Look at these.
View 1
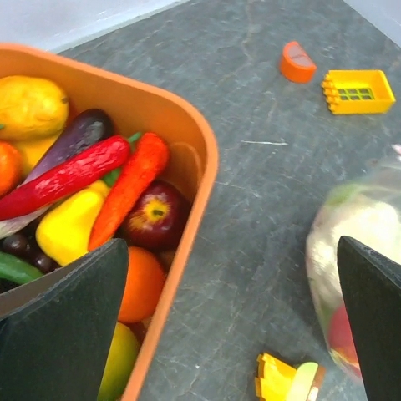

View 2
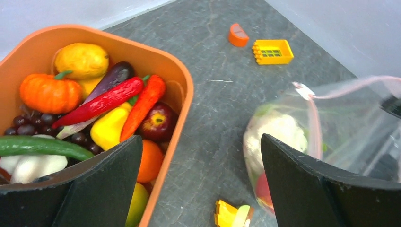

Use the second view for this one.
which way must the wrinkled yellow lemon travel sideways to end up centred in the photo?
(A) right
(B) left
A
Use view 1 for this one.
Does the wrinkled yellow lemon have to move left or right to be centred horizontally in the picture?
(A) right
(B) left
A
